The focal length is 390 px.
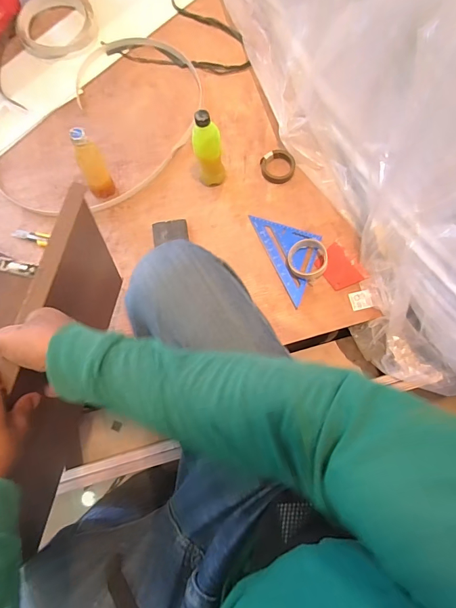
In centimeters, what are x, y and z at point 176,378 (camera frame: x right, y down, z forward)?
(-4.3, 6.2, 32.1)

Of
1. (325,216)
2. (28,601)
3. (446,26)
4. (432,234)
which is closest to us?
(28,601)

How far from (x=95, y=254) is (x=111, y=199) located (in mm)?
427

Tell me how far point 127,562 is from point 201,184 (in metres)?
0.78

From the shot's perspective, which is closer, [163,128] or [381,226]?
[381,226]

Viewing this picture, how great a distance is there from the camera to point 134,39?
1.05 m

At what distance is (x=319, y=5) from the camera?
81.2cm

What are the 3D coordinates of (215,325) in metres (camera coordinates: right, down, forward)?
(-0.013, 0.023, 0.408)

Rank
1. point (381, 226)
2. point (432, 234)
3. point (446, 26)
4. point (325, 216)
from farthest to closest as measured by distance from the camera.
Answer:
1. point (325, 216)
2. point (381, 226)
3. point (432, 234)
4. point (446, 26)

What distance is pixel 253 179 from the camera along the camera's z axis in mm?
960

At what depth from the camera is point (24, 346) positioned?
37.0 centimetres

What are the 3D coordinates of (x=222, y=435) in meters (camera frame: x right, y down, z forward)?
(-0.004, 0.103, 0.303)

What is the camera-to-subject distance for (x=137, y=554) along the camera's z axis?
47.6 cm

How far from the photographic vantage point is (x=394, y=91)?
71.2 cm

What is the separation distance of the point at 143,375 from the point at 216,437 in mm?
85

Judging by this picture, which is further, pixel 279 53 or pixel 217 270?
pixel 279 53

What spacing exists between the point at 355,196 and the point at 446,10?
1.294ft

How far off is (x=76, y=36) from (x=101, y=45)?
7.2 centimetres

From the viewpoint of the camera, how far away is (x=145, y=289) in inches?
16.68

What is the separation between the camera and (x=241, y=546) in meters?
0.39

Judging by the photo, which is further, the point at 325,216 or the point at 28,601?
the point at 325,216

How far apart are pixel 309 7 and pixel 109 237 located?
673mm

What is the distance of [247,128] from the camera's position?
1.00 meters
